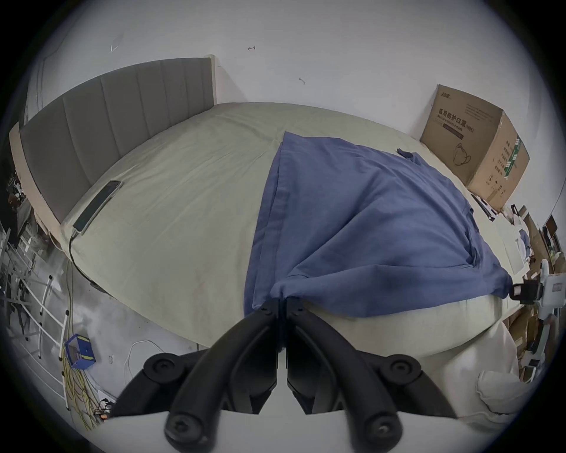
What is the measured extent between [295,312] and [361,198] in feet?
0.761

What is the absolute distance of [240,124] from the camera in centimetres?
51.1

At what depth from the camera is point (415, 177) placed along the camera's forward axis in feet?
1.135

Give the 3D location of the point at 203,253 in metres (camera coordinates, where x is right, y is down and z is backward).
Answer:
(-0.097, 0.032, -0.187)

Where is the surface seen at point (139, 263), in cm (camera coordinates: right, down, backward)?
(-19.2, 4.8, -16.6)

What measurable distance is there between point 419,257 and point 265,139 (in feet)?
1.451

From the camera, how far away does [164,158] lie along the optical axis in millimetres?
348

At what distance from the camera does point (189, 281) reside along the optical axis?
0.163 m

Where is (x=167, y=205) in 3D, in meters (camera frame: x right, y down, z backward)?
(-0.194, -0.037, -0.236)

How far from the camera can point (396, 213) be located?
0.240 m

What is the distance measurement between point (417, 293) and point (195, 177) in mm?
399

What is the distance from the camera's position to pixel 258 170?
1.013ft

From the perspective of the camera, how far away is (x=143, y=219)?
212 millimetres

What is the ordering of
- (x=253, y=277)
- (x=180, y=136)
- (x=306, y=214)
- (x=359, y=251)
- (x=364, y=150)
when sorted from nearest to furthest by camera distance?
(x=253, y=277)
(x=359, y=251)
(x=306, y=214)
(x=364, y=150)
(x=180, y=136)

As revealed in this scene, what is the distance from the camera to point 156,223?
8.29 inches

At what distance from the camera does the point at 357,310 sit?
0.141m

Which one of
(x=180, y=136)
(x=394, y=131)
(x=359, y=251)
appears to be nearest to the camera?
(x=359, y=251)

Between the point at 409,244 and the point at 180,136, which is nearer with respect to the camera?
the point at 409,244

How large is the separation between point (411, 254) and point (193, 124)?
81.0cm

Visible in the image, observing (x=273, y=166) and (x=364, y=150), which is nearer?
(x=273, y=166)

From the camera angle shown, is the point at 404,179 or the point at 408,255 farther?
the point at 404,179

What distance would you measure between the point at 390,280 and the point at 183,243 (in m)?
0.252

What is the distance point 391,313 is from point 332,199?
0.598 ft
